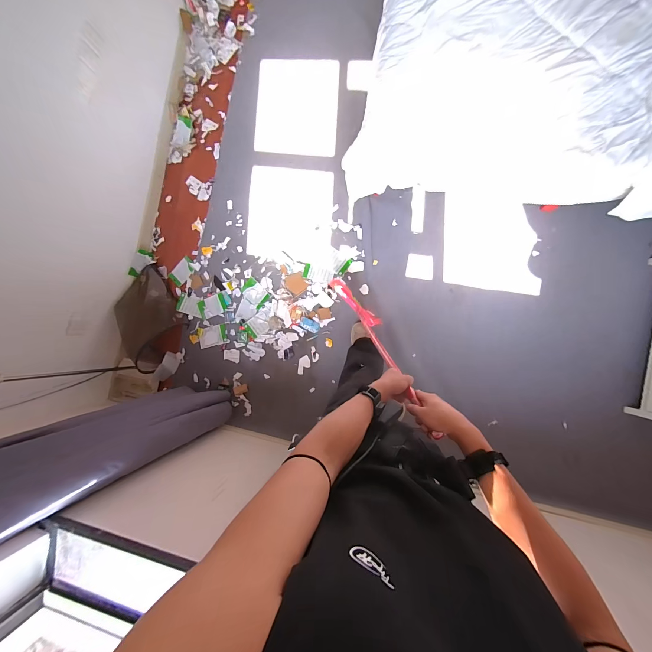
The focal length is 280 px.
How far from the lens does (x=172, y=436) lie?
1.176 meters

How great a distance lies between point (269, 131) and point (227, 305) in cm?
110.8

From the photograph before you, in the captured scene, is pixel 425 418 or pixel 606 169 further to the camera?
pixel 606 169

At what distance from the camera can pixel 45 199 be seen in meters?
1.288

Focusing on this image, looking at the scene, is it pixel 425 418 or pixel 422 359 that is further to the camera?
pixel 422 359

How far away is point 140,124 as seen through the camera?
1.686 metres

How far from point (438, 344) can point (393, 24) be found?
151.6 cm

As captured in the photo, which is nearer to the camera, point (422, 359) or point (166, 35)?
point (422, 359)

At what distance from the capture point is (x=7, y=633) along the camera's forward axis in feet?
2.099

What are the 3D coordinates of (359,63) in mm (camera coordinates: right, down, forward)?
(195, -1543, 1638)

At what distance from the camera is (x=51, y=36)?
1246 mm

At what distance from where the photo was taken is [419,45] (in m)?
1.219

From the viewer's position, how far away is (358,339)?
4.985 feet

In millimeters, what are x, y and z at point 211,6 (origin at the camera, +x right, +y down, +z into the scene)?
(-735, -2051, 1790)

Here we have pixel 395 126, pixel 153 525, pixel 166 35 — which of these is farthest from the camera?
pixel 166 35

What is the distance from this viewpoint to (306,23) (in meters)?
1.758

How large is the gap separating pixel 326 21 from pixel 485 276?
73.47 inches

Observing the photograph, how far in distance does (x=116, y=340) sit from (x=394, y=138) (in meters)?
2.080

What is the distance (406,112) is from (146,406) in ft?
6.007

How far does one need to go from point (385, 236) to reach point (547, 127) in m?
0.807

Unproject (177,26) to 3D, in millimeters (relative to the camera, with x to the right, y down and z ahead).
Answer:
(-915, -1843, 1715)

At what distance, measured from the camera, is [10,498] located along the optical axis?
2.102 ft

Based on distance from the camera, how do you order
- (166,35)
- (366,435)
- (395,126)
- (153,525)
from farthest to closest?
(166,35)
(395,126)
(153,525)
(366,435)
